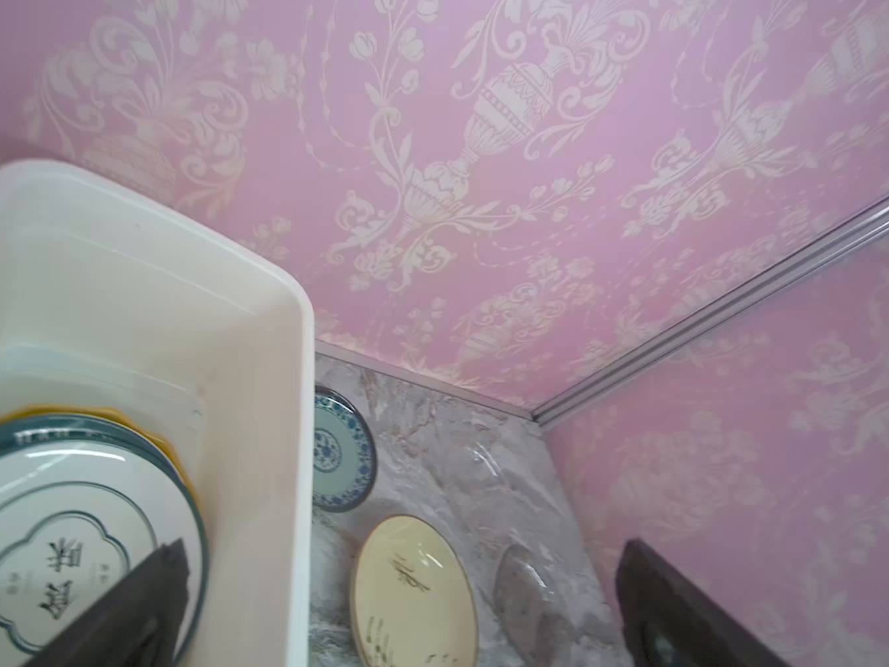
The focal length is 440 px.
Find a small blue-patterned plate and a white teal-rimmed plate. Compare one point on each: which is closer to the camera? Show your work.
Small blue-patterned plate: pixel (343, 434), depth ≈ 58.3 cm
White teal-rimmed plate: pixel (27, 536), depth ≈ 28.5 cm
Depths: 28.5 < 58.3
Answer: white teal-rimmed plate
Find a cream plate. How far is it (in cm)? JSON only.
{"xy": [413, 610], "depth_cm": 50.7}
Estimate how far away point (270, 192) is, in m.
0.481
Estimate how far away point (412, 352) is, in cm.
74.9
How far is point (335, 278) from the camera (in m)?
0.592
